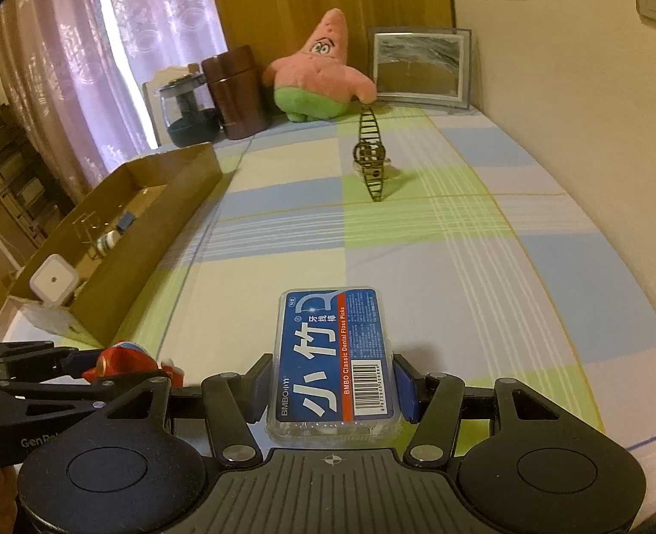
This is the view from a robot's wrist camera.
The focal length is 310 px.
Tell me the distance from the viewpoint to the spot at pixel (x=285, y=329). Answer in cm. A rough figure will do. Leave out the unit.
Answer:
14
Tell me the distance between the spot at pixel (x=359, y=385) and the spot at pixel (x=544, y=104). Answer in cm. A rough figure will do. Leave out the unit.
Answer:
45
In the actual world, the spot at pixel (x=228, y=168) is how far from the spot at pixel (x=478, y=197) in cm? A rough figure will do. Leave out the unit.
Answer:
40
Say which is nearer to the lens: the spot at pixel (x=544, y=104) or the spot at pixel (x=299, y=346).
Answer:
spot at pixel (x=299, y=346)
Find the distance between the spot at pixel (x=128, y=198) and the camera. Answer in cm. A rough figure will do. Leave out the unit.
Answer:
51
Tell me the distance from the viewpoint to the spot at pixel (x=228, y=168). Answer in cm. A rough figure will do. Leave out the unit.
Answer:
51
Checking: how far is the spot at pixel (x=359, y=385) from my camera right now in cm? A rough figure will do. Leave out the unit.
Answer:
11
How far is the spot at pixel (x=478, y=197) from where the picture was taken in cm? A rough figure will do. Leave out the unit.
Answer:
33
